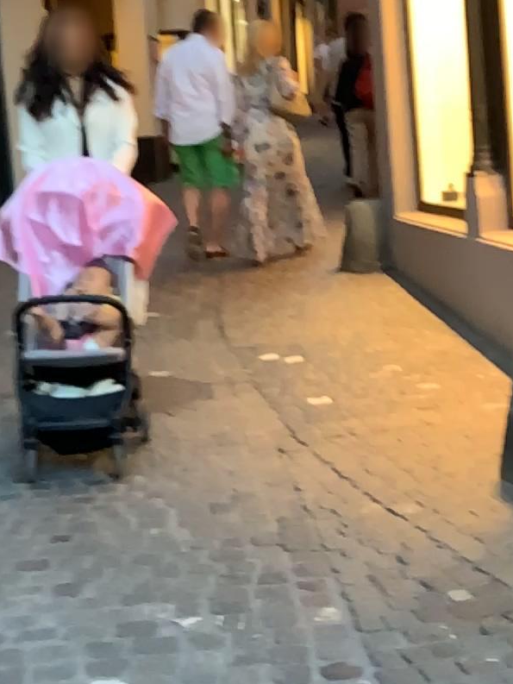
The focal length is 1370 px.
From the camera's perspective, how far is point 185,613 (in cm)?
358

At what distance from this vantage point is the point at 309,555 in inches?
157

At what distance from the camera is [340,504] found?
4.43 meters

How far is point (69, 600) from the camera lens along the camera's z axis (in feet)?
12.2

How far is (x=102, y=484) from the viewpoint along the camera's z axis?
187 inches

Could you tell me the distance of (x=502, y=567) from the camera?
3778 mm

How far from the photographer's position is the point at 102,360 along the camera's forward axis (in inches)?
192
